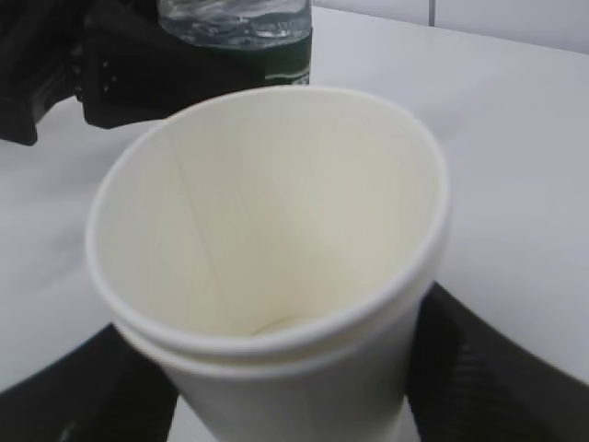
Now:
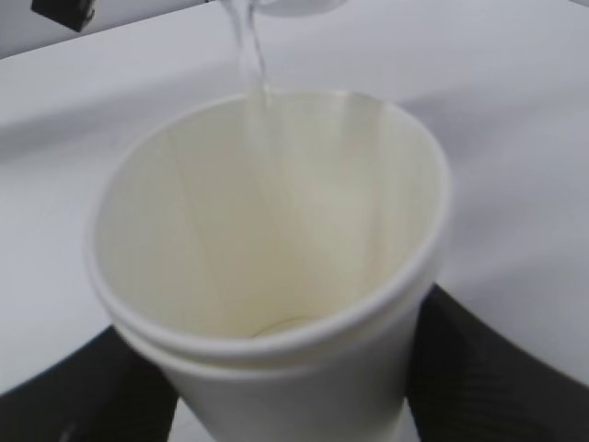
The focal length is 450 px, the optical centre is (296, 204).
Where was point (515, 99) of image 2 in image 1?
[326, 81]
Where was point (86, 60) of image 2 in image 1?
out of view
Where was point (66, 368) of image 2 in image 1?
on the gripper
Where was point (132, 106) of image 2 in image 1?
out of view
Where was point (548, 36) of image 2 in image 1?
[346, 40]
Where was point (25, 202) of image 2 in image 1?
out of view
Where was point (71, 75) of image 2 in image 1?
out of view
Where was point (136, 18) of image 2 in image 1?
out of view
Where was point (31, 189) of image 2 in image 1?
out of view
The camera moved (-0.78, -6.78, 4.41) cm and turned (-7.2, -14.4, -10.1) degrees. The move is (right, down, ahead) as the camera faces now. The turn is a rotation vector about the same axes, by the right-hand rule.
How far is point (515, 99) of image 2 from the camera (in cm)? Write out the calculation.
Same point in image 1: (326, 81)
Lens distortion: small
Without the rotation = (326, 81) rotated by (7.2, 14.4, 10.1) degrees = (477, 27)
Shift in y = 27 − 99 = -72 px
Pixels from centre = 27 − 204 = -177 px
Depth = (focal length × move down − pixels from centre × move ahead) / shift = (450 × (-6.78) − (-177) × 4.41) / (-72) = (-3051 − (-780.57)) / (-72) = -2270.43 / (-72) = 31.5 cm
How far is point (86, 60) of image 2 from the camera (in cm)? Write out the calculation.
Same point in image 1: out of view, so can't triangulate
Depth ≈ 55.6 cm
